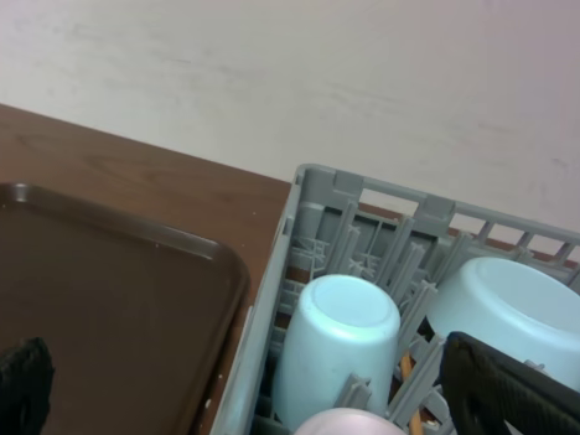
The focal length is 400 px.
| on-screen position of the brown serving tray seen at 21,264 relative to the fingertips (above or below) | above |
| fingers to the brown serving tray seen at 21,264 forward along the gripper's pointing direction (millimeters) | 231 |
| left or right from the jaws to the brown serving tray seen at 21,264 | left |
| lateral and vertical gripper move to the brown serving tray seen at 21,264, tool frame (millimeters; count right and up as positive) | -191, -109 |
